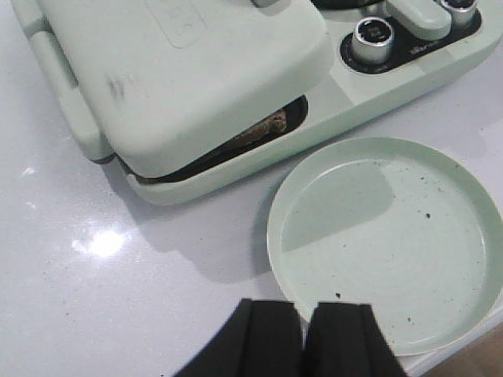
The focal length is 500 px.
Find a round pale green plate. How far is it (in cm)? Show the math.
Position in the image: (382, 223)
Endpoints: (275, 197), (502, 285)
Span in the image = √((502 - 275)² + (285 - 197)²) = 243 px
Actual span ≈ 18.5 cm
Distance = focal length · actual span / span in the image = 500 · 18.5 / 243 = 38.1 cm
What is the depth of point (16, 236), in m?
0.398
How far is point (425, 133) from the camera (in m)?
0.456
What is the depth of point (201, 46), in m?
0.334
